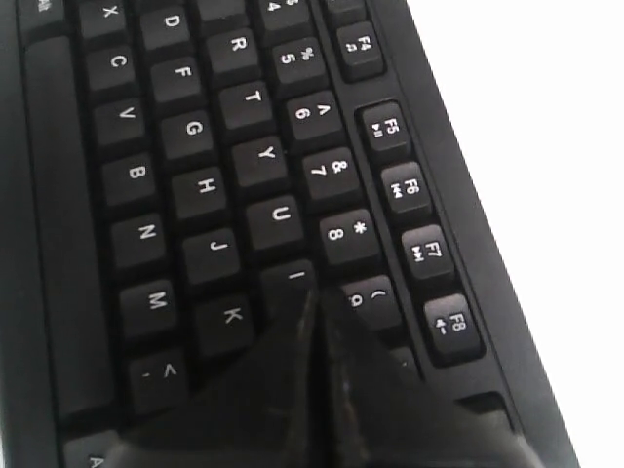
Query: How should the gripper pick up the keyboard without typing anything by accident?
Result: Grip it by its outer frame and avoid pressing on the keys.
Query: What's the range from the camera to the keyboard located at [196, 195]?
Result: 14 cm.
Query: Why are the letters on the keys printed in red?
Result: The letters on the keys are not red; they are printed in white.
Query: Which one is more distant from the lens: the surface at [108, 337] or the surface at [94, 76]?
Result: The surface at [94, 76].
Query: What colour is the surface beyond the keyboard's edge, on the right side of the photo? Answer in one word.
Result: White
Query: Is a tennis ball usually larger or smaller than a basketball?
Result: A tennis ball is much smaller than a basketball.
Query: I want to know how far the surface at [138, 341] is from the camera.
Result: 13 cm.
